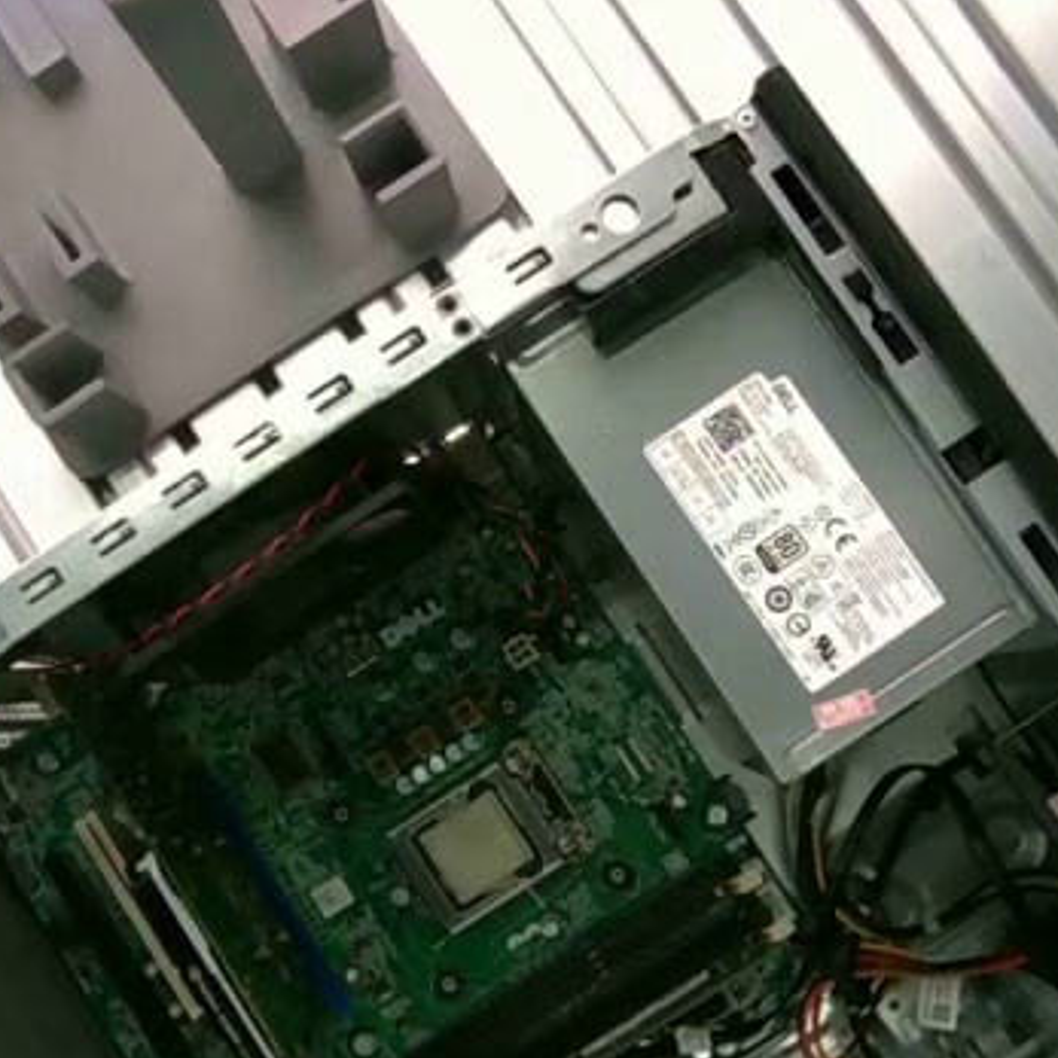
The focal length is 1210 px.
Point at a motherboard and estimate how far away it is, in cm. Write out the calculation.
Pixel: (373, 879)
Edge pixels: (120, 1045), (681, 730)
Span in the image = sqrt((681 - 120)^2 + (1045 - 730)^2) = 643 px
Physical span: about 24.3 cm
Depth = focal length * physical span / span in the image = 1210 * 24.3 / 643 = 45.7 cm
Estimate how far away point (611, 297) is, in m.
0.307
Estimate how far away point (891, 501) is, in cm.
31.2
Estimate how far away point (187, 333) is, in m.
0.477
